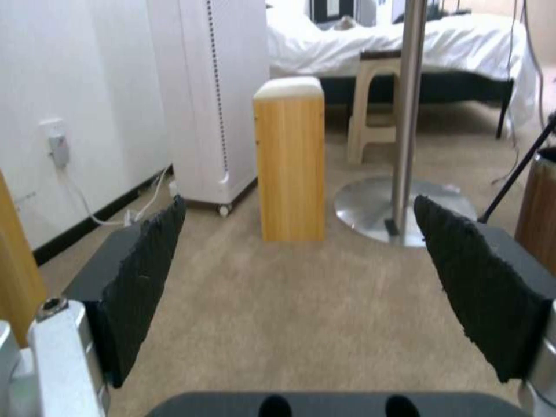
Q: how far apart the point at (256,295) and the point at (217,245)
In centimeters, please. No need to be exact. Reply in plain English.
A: Best guess: 30 centimetres.
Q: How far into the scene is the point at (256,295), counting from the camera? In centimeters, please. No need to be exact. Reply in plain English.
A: It's roughly 84 centimetres from the lens.
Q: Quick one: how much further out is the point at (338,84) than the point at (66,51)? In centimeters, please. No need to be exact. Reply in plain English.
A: Close to 98 centimetres.
